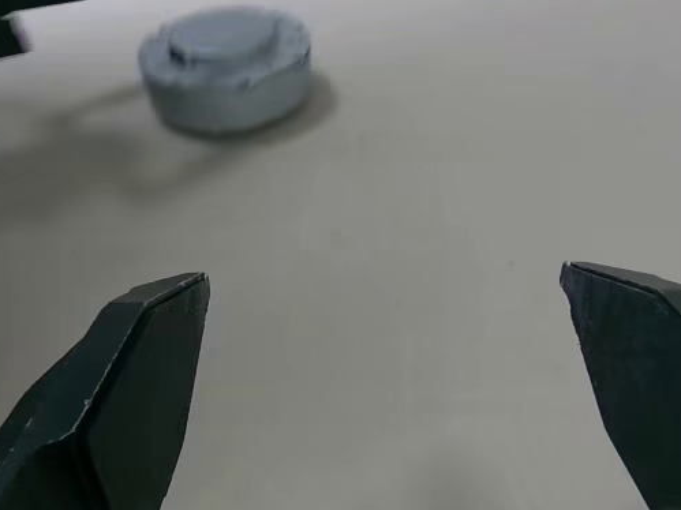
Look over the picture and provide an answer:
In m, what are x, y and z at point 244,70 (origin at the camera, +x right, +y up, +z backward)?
(-0.044, 0.086, -0.245)

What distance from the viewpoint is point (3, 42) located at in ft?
0.605

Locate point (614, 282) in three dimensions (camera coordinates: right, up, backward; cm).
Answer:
(4.4, -0.5, -8.8)

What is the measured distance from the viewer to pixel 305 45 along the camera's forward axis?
0.261 m

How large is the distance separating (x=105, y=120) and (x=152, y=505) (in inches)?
9.64

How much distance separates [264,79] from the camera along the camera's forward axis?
244mm

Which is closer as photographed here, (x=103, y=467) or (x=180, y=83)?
(x=103, y=467)

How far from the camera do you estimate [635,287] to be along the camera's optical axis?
0.273 feet

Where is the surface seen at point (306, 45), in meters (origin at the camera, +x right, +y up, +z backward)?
(-0.017, 0.104, -0.261)

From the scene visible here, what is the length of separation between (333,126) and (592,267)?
18.7 cm

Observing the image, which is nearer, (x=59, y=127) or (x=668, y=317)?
(x=668, y=317)

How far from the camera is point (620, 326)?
3.37 inches

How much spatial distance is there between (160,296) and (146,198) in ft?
0.543

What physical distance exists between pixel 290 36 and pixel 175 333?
0.717ft

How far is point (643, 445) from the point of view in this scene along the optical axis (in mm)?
80

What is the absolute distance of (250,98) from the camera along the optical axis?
0.813 ft

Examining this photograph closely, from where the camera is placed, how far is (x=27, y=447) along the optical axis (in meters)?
0.056

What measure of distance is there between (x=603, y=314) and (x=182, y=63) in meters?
0.223

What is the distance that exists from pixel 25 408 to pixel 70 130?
0.243m

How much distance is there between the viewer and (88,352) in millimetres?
67
